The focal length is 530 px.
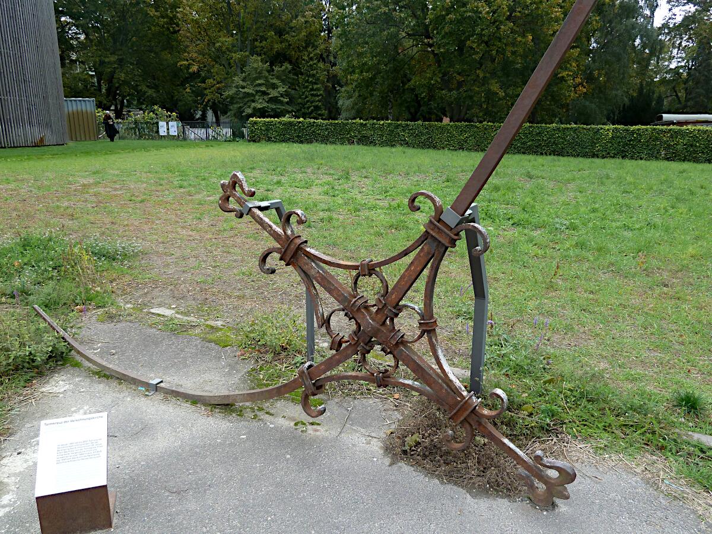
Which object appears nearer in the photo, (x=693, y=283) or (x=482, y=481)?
(x=482, y=481)

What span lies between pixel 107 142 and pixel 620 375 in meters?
25.5

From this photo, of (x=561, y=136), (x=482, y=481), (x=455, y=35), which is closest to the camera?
(x=482, y=481)

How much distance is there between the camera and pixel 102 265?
16.7 feet

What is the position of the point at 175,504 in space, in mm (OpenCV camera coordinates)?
(-711, 935, 2088)

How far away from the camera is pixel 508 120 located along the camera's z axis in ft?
5.97

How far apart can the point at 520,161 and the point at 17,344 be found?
49.3 feet

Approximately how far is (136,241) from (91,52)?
35.6 meters

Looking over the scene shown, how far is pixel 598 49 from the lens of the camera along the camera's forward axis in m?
28.9

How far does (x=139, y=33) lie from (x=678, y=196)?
124 feet

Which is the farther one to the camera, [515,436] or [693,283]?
[693,283]

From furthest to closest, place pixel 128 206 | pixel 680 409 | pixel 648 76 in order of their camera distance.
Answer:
pixel 648 76 → pixel 128 206 → pixel 680 409

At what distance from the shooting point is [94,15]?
115 ft

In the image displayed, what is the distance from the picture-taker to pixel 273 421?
8.76 ft

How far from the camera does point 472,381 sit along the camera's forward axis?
2566 mm

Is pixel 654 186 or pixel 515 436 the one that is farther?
pixel 654 186

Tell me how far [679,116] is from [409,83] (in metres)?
13.6

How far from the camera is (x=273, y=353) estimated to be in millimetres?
3322

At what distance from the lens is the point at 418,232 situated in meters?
6.61

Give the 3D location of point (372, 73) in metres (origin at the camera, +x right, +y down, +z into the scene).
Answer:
(0.85, -9.77, 26.78)

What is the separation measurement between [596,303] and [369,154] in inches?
551

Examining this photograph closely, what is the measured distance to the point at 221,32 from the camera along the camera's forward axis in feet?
118

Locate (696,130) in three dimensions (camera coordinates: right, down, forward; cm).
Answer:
(1134, -453, 1766)
